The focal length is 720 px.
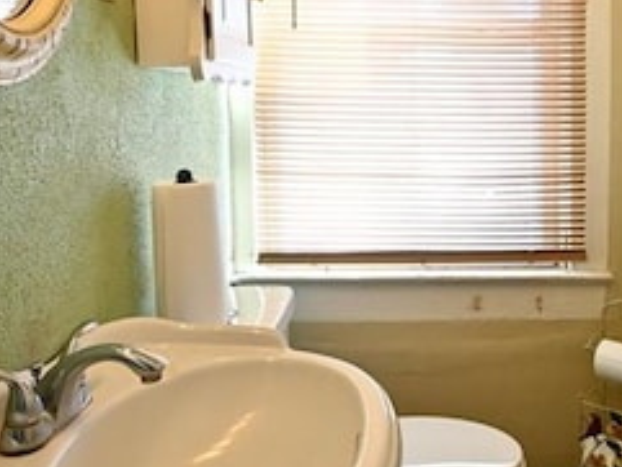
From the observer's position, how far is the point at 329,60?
6.69 ft

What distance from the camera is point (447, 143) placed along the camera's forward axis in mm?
2030

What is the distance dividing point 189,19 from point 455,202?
101 centimetres

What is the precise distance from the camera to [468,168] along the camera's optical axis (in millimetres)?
2037

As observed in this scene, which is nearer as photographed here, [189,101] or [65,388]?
[65,388]

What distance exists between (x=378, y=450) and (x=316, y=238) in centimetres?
133

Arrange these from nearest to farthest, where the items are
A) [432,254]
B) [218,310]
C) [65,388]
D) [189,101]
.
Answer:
[65,388]
[218,310]
[189,101]
[432,254]

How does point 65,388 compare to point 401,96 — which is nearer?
point 65,388

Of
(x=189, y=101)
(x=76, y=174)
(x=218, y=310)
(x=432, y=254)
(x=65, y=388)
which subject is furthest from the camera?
(x=432, y=254)

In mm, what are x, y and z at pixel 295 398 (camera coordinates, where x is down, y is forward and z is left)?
(230, 1077, 12)

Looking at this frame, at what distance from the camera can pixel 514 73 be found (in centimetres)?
196

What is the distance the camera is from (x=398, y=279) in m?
2.07

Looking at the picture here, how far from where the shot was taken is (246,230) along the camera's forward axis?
7.11 feet

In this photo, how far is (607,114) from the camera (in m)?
1.93

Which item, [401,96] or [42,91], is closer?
[42,91]

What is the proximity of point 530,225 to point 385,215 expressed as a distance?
1.39 feet

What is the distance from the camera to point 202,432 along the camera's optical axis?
1.08 meters

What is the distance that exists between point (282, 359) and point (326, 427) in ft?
0.44

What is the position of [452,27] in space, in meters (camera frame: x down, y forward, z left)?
(-0.59, 1.97, -0.41)

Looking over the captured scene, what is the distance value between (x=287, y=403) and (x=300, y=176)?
3.67ft

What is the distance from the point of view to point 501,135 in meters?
2.00

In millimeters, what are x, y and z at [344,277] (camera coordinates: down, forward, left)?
(118, 2090, -110)

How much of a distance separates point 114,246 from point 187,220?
0.14 metres
